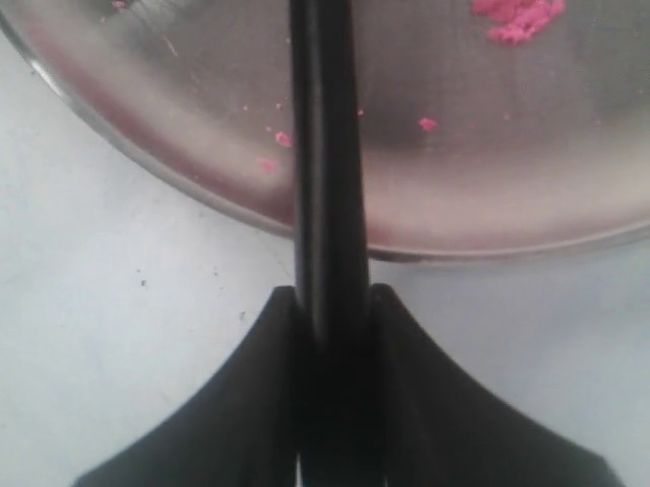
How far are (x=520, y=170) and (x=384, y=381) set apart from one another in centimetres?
6.0

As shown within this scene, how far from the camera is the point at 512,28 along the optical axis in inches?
4.58

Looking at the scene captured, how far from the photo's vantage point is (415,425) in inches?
2.75

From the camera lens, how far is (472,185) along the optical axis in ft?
0.393

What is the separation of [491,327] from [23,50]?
0.440 ft

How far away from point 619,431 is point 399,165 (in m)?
0.090

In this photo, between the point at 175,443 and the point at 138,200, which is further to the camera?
the point at 138,200

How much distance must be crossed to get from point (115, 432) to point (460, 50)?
14.1 centimetres

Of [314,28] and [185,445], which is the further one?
[314,28]

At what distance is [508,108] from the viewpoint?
119 mm

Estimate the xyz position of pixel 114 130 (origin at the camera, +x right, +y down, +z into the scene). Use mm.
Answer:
(-50, -22, 122)

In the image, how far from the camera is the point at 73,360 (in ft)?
0.479

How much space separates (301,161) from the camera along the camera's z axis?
110 millimetres

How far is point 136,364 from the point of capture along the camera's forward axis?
0.144 m

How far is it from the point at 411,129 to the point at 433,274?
3.8 centimetres

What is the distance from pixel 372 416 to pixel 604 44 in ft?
0.319

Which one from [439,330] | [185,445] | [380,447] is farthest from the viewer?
[439,330]

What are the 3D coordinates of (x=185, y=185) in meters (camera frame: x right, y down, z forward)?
(-0.034, -0.009, 0.124)

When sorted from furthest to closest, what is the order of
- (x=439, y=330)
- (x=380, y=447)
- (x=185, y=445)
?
(x=439, y=330), (x=380, y=447), (x=185, y=445)

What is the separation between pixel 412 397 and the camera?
75 mm

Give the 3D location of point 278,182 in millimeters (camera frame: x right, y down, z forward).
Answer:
(-11, -9, 122)

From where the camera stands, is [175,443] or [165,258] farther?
[165,258]

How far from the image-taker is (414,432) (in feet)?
0.231
